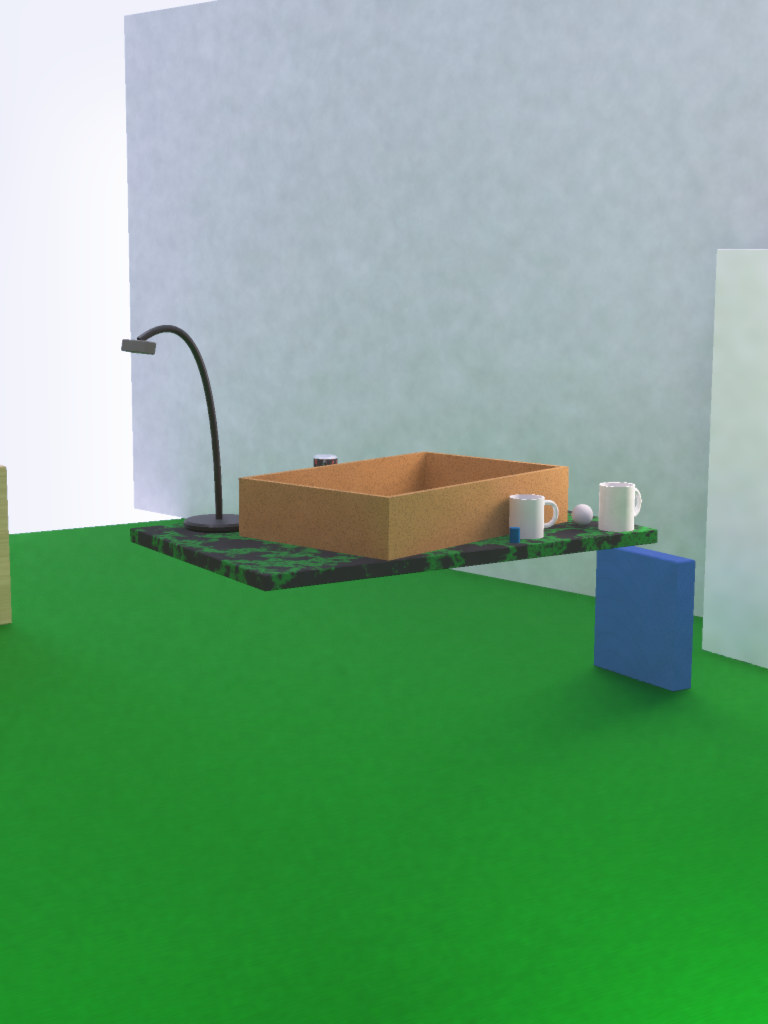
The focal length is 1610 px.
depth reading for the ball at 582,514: 3.4m
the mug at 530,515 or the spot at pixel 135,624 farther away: the spot at pixel 135,624
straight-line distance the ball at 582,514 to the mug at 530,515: 0.2m
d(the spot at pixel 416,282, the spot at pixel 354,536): 3.9m
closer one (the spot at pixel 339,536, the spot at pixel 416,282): the spot at pixel 339,536
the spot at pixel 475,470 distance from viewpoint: 3.6m
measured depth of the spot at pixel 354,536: 3.1m
